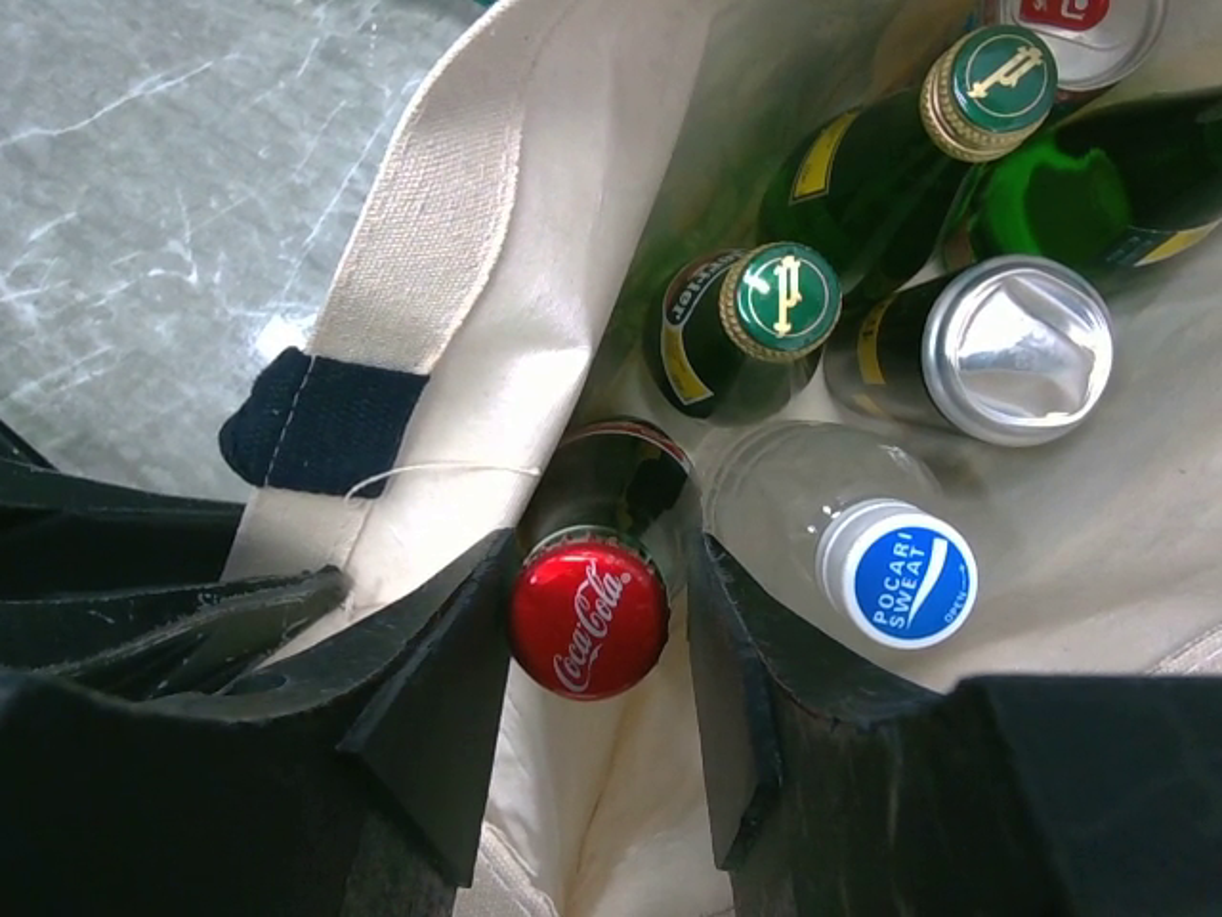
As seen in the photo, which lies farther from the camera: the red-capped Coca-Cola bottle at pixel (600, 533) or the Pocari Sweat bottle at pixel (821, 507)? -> The Pocari Sweat bottle.
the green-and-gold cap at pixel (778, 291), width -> 2.8 cm.
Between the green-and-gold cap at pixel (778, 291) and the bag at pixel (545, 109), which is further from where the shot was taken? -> The green-and-gold cap.
